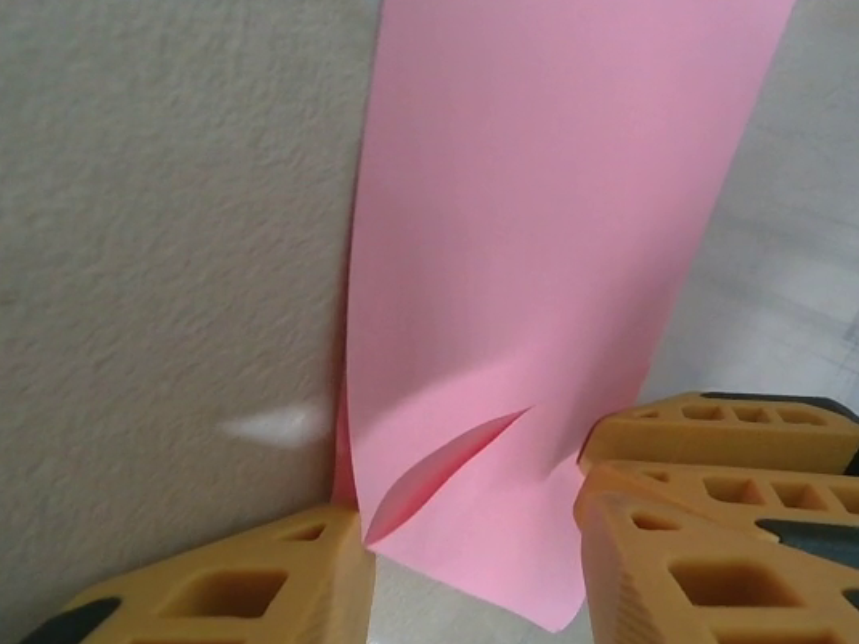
<question>Estimate the sideways and vertical offset of the pink paper @ 572,63 from the gripper's line of sight. Use a full sentence.</question>
<answer>You point straight at the pink paper @ 572,63 after moving 1.5cm to the right and 6.2cm up.</answer>
